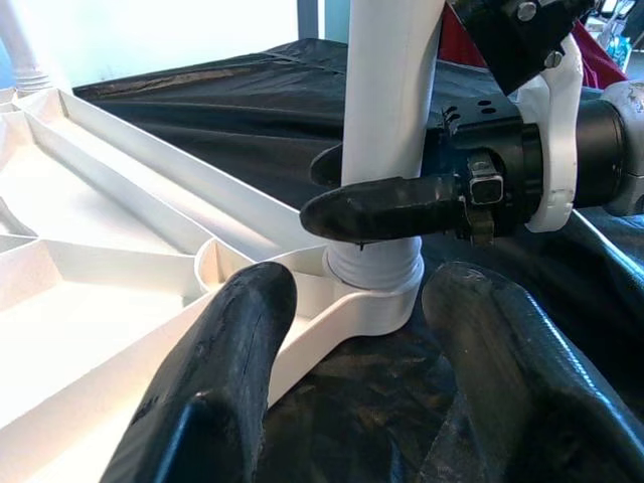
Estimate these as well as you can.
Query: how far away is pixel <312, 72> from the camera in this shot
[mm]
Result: 600
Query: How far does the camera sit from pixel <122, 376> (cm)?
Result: 15.4
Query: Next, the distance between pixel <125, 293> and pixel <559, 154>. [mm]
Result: 213
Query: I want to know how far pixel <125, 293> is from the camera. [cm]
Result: 21.8
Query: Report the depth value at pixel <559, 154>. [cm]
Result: 15.2
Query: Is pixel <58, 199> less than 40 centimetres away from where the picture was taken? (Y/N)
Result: Y
